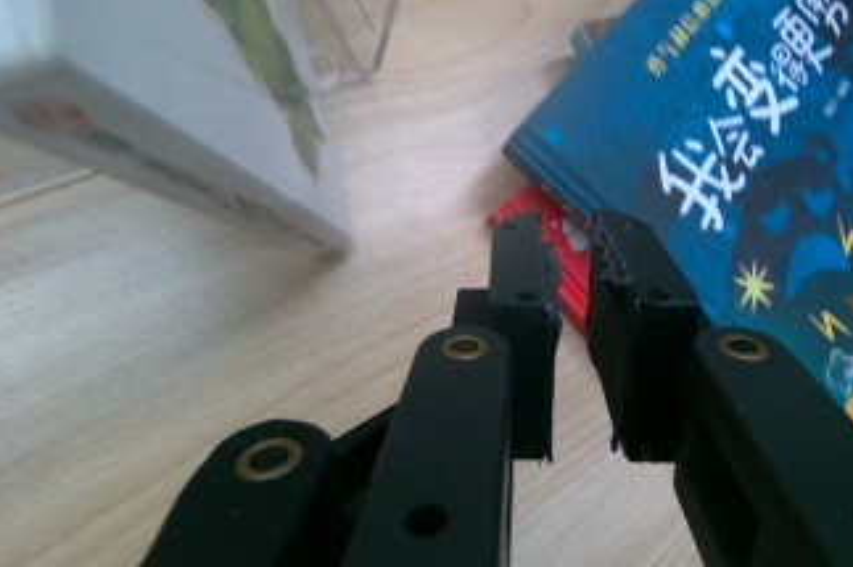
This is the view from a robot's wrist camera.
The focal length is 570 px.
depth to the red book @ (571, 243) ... 20.6 cm
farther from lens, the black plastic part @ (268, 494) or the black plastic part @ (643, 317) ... the black plastic part @ (643, 317)
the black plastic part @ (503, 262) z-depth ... 11.2 cm
